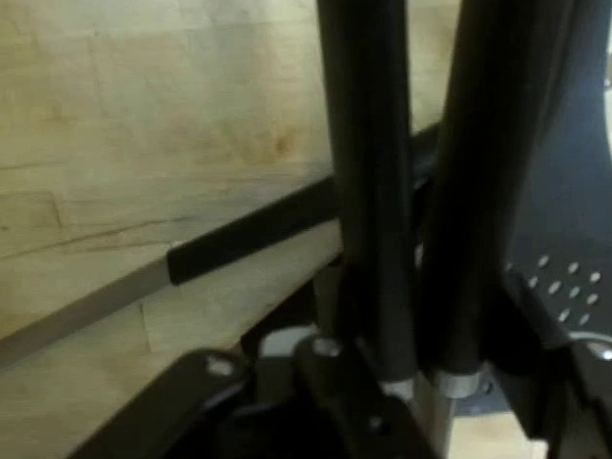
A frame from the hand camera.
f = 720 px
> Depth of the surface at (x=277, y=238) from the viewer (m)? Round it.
0.24
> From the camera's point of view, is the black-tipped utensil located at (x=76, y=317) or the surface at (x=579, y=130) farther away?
black-tipped utensil located at (x=76, y=317)
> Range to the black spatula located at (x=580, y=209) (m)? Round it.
0.22
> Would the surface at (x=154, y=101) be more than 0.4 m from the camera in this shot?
no
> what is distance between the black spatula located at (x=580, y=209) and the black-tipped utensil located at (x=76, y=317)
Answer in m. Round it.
0.17
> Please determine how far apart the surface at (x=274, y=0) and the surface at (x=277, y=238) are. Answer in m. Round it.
0.08
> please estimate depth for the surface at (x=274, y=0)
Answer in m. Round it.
0.21
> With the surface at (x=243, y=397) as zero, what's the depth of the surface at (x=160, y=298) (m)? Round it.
0.14
